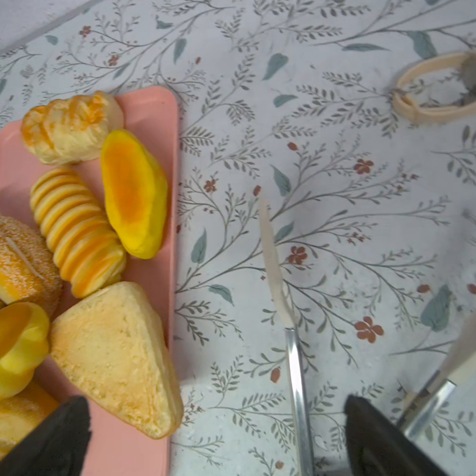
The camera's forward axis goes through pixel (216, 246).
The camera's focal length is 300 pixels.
Q: Using the camera's axis convention (x right, y down, z forward), give the vector in millimeters that goes from the gripper's fingertips to the sugar-dusted bread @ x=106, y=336.
A: (-88, 18, 145)
